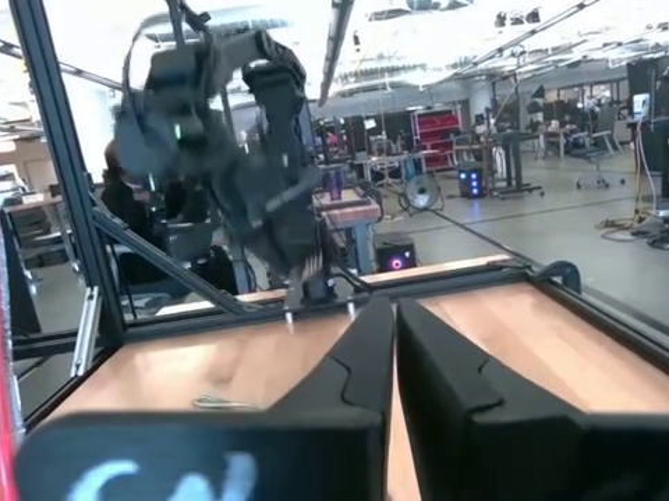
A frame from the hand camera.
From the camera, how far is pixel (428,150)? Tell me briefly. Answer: Somewhere near 4.72m.
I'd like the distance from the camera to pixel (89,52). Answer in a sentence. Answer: That's 3.90m.
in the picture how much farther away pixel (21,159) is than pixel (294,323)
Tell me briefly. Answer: 2.94m more distance.
